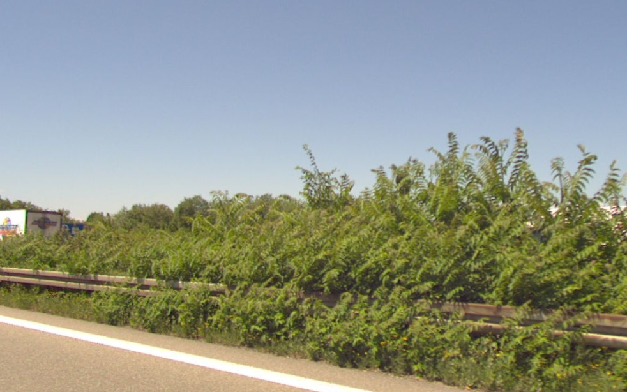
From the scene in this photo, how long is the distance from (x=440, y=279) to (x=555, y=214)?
4.84 ft

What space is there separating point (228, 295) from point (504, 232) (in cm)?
395

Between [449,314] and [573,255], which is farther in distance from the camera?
[573,255]

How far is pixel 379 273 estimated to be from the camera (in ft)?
24.4

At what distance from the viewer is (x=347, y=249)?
8100 millimetres

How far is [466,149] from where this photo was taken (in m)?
8.51

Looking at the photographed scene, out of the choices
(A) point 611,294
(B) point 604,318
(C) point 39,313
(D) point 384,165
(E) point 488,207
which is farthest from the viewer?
(C) point 39,313

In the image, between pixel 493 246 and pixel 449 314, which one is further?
pixel 493 246

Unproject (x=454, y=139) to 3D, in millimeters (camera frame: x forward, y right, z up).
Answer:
(8467, 1889, 737)

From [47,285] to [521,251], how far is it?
33.6ft

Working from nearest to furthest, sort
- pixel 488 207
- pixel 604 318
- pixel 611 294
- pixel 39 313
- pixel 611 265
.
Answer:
pixel 604 318, pixel 611 294, pixel 611 265, pixel 488 207, pixel 39 313

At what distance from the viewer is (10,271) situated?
1464 centimetres

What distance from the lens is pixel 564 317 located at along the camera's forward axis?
5652 millimetres

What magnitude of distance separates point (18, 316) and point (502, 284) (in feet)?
29.4

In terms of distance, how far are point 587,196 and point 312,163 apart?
4296mm

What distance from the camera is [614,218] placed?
713 centimetres

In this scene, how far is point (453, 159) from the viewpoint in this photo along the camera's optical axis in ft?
26.5

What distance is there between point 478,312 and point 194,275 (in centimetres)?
512

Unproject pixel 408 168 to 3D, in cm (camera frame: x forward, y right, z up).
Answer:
(903, 136, 37)

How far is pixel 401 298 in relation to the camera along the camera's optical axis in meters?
6.93

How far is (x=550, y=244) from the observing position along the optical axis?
23.4ft

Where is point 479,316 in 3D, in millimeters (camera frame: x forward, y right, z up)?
(6411, 1705, -1197)
